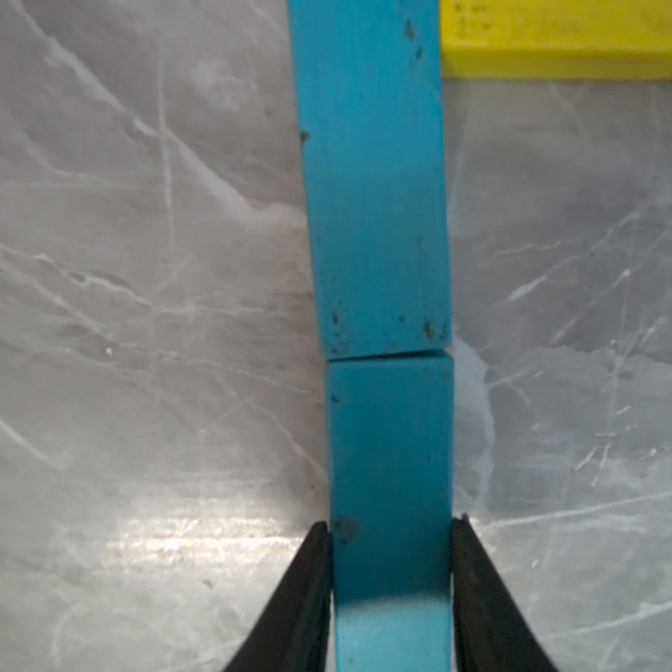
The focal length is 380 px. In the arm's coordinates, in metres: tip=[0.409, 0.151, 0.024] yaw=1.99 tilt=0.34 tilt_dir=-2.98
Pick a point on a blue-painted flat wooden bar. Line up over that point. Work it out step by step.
Blue-painted flat wooden bar: pixel (391, 465)
Where the gripper would land: (395, 543)
Offset right in the picture ≈ -0.001 m
Offset up in the picture ≈ 0.022 m
Picture right, in the arm's axes = (cos(yaw), sin(yaw)) = (cos(1.99), sin(1.99)) = (-0.407, 0.913)
Picture up, in the arm's axes = (-sin(yaw), cos(yaw)) = (-0.913, -0.407)
Move = offset right · picture right + offset up · picture up = -0.001 · (-0.407, 0.913) + 0.022 · (-0.913, -0.407) = (-0.020, -0.010) m
New position = tip + move = (0.409, 0.151) + (-0.020, -0.010) = (0.389, 0.141) m
Distance to move = √((-0.020)² + (-0.010)²) = 0.022 m
Lined up before the move (within 0.02 m)? 0.022 ≥ 0.02, so no
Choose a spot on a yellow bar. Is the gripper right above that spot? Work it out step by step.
Yellow bar: pixel (623, 41)
Where the gripper would land: (395, 543)
Offset right in the picture ≈ 0.047 m
Offset up in the picture ≈ 0.108 m
Picture right, in the arm's axes = (cos(yaw), sin(yaw)) = (cos(1.99), sin(1.99)) = (-0.407, 0.913)
Picture up, in the arm's axes = (-sin(yaw), cos(yaw)) = (-0.913, -0.407)
Move = offset right · picture right + offset up · picture up = 0.047 · (-0.407, 0.913) + 0.108 · (-0.913, -0.407) = (-0.118, -0.001) m
New position = tip + move = (0.409, 0.151) + (-0.118, -0.001) = (0.291, 0.150) m
Distance to move = √((-0.118)² + (-0.001)²) = 0.118 m
Lined up (within 0.02 m)? 0.118 ≥ 0.02, so no
